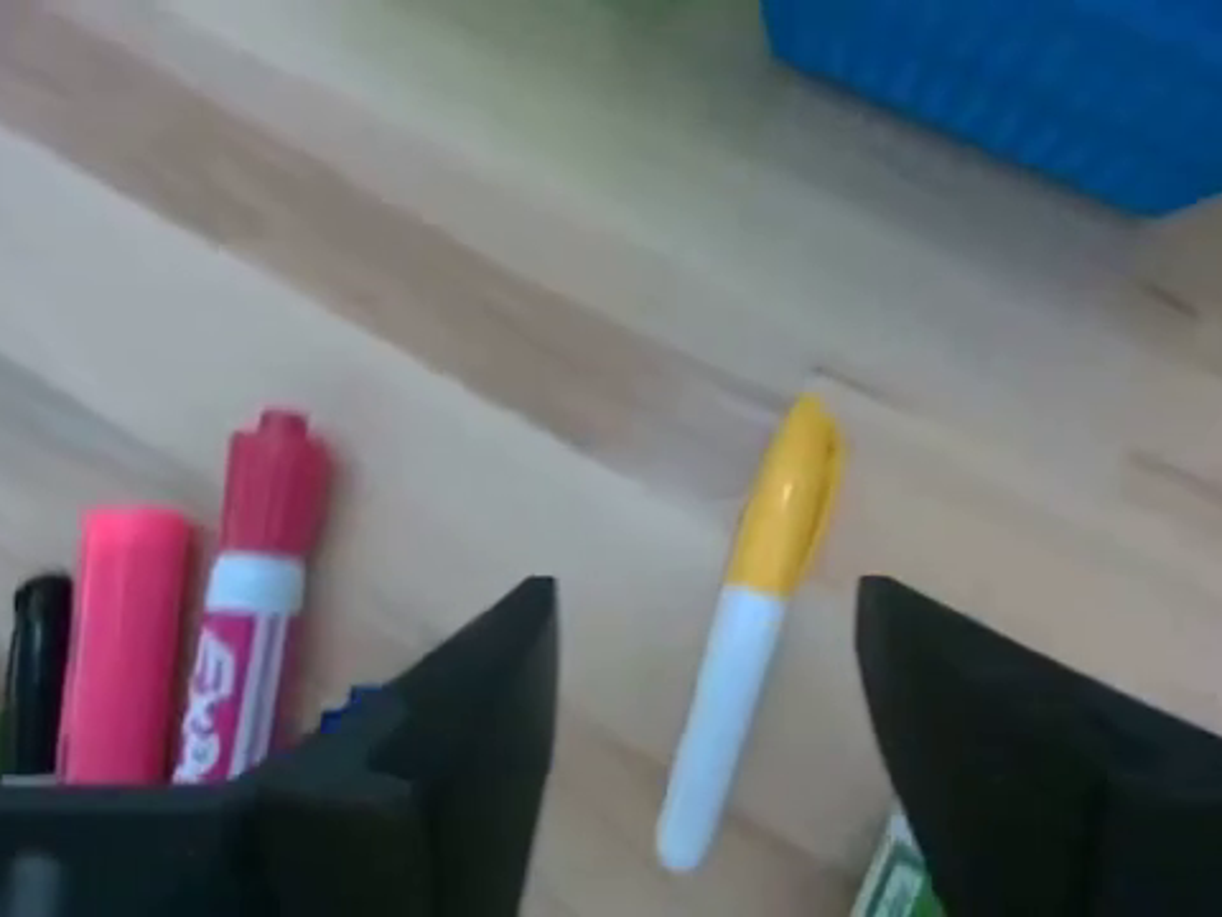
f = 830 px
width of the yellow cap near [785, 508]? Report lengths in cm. about 1.5 centimeters
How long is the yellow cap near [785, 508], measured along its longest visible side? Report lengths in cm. about 3.8 centimeters
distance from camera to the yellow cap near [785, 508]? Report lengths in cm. about 15.5 centimeters
